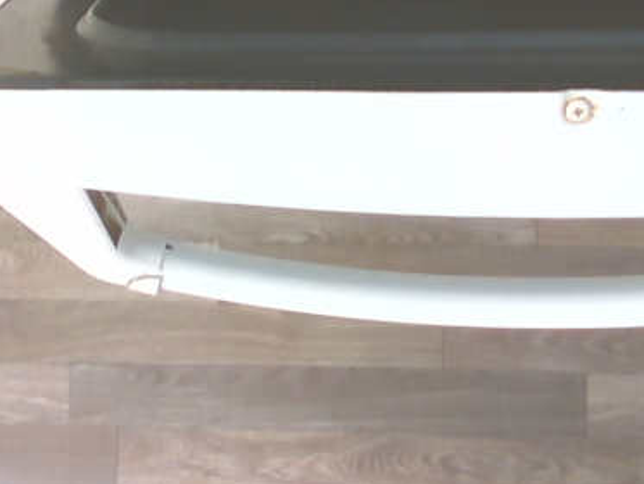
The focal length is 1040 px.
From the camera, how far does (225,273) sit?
0.442 m

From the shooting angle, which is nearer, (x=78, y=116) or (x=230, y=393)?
(x=78, y=116)

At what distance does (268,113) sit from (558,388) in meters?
0.850

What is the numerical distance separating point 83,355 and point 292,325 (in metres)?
0.230

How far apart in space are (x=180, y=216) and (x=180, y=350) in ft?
0.504

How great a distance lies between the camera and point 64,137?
38.2 centimetres

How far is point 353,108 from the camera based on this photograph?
367 millimetres

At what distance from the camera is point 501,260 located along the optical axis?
1184 mm

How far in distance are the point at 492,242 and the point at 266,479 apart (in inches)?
14.18

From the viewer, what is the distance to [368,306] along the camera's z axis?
0.445 metres

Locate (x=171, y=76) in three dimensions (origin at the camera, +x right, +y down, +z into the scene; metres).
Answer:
(-0.056, -0.062, 0.389)

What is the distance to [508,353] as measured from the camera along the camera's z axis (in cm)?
115.1

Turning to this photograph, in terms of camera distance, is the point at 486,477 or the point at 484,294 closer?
the point at 484,294

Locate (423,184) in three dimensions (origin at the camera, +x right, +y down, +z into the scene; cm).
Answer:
(3.6, -2.1, 37.6)

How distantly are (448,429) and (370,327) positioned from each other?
13.5cm

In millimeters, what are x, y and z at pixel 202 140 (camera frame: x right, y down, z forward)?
(-43, -37, 377)

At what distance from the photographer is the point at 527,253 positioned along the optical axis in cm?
118.5

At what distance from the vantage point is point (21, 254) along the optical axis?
1.128 meters

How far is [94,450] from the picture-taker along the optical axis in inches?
44.31

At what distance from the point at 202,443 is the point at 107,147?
2.599ft
